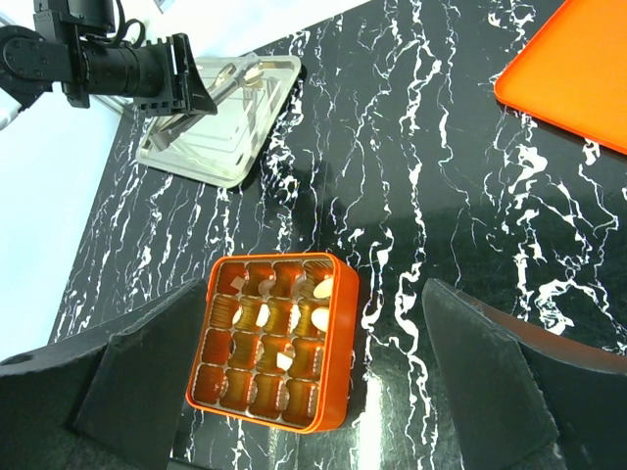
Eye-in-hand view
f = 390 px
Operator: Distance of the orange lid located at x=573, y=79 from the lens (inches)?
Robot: 16 in
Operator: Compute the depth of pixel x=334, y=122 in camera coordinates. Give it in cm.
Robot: 56 cm
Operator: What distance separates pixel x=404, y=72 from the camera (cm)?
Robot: 53 cm
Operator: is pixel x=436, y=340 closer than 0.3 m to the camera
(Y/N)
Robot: Y
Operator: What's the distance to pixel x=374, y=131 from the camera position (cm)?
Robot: 52 cm
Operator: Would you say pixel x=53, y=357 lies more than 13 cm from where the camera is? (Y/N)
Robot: N
